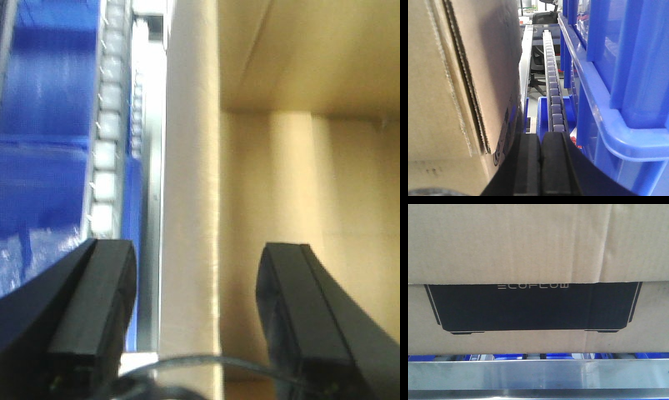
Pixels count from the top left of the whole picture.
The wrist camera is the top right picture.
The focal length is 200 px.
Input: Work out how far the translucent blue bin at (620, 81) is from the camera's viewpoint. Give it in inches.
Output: Its depth is about 6.5 in.
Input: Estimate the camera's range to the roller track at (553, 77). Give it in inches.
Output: Around 24.8 in.
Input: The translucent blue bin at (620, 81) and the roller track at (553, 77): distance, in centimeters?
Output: That's roughly 46.7 cm.
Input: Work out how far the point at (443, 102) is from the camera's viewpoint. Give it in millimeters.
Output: Depth: 147 mm.
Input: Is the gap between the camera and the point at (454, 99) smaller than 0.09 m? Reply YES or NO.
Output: NO
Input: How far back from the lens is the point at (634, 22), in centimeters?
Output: Close to 14.3 cm.
